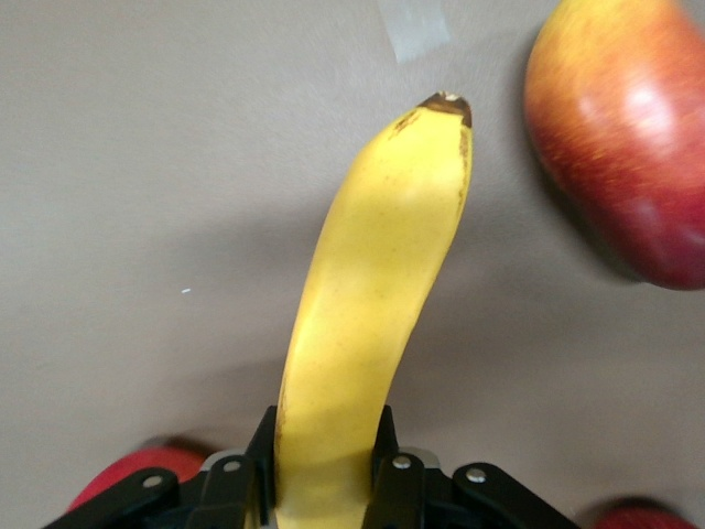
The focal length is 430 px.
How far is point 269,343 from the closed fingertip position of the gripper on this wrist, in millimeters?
64

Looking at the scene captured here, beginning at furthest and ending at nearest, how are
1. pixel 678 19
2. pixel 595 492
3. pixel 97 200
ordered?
pixel 595 492 > pixel 97 200 > pixel 678 19

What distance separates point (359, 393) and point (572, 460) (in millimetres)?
167

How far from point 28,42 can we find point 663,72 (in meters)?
0.245

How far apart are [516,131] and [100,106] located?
0.184 m

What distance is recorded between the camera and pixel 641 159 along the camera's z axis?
0.137 m

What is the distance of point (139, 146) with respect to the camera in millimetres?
192

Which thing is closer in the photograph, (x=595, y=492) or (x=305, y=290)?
(x=305, y=290)

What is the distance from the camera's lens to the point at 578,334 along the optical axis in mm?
205

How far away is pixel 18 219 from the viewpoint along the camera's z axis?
20.3cm

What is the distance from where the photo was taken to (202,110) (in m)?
0.187

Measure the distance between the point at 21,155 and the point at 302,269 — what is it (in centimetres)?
14.0

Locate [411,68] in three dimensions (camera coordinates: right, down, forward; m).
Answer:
(0.023, -0.084, 0.179)

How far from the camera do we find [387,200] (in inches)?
4.04

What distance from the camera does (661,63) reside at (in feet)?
0.430

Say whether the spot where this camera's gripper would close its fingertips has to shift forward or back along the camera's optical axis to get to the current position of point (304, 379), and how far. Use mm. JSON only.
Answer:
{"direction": "back", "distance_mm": 49}

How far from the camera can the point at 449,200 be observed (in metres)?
0.102

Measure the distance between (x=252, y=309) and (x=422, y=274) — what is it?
12.3 cm

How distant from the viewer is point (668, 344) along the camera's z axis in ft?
0.671

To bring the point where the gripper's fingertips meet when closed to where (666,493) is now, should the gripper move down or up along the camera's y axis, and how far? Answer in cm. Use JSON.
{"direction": "down", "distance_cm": 5.6}

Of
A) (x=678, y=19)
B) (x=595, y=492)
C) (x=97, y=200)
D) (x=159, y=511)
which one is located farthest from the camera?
(x=595, y=492)

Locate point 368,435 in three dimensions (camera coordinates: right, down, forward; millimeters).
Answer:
(4, 48, 123)

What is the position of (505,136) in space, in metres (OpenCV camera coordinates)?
(0.065, -0.058, 0.184)

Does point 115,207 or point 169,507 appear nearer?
point 169,507

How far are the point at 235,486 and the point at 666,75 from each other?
0.564 feet

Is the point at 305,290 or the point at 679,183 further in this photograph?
the point at 679,183

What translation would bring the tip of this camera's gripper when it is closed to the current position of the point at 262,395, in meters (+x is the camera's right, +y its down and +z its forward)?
(-0.038, 0.003, 0.056)
